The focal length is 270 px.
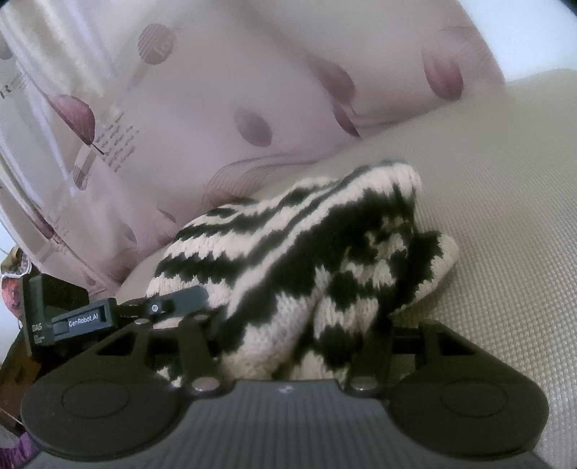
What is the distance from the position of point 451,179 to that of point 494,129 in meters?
0.096

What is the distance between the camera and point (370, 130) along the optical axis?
335mm

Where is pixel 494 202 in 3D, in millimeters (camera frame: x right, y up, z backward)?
(144, 23, -137)

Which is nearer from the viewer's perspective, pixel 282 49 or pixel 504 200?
pixel 504 200

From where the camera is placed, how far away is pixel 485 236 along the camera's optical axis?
0.125m

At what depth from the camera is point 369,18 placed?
22.4cm

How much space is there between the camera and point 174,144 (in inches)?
16.57

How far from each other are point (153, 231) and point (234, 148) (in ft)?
1.110

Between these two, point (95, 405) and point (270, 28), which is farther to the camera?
point (270, 28)

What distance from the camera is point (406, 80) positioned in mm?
269

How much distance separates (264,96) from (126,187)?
1.231ft

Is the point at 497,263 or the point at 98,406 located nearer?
the point at 98,406

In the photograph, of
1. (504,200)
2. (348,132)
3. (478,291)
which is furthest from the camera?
(348,132)

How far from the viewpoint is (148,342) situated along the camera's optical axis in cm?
7.0

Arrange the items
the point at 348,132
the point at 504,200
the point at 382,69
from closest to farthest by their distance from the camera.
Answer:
1. the point at 504,200
2. the point at 382,69
3. the point at 348,132

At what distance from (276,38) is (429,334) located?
0.367 metres

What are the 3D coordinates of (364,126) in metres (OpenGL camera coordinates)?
(0.113, 0.153, -0.334)

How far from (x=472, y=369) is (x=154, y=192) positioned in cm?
55.4

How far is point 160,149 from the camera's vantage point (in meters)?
0.426

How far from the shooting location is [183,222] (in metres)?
0.539

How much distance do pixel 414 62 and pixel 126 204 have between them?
65.3 centimetres

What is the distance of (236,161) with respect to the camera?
43.2cm

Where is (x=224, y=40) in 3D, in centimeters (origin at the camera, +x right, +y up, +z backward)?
(-8.2, 27.7, -29.3)
